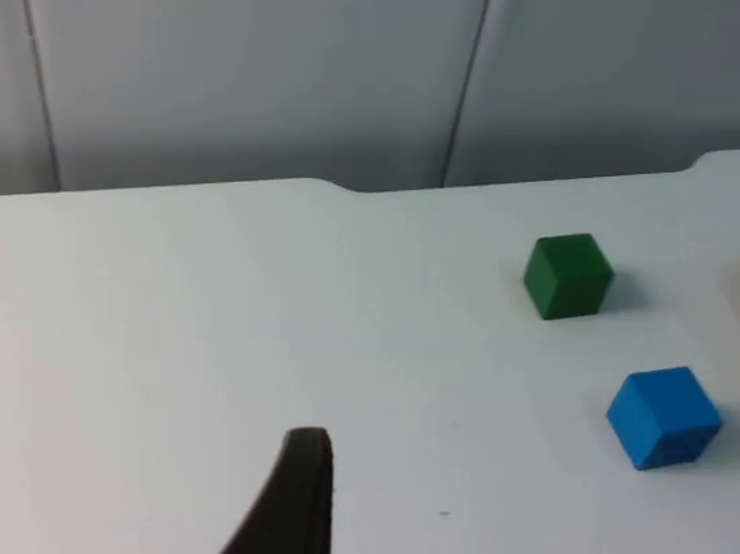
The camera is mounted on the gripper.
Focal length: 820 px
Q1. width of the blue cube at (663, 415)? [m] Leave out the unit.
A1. 0.067

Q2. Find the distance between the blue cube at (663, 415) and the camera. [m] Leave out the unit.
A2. 0.569

